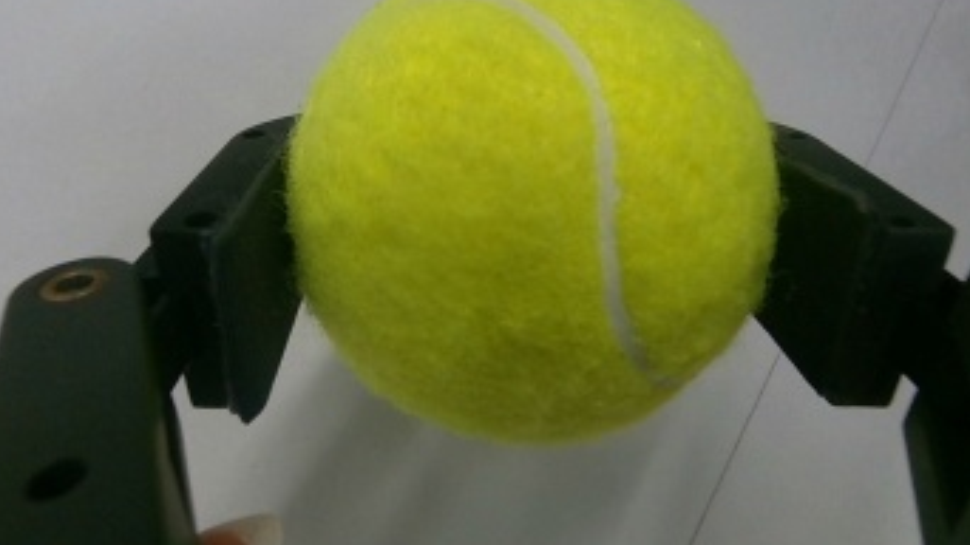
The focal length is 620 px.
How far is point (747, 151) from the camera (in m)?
0.081
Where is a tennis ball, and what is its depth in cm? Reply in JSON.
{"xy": [531, 174], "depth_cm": 7.2}
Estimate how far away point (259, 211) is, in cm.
8.5
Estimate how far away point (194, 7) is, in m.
0.173
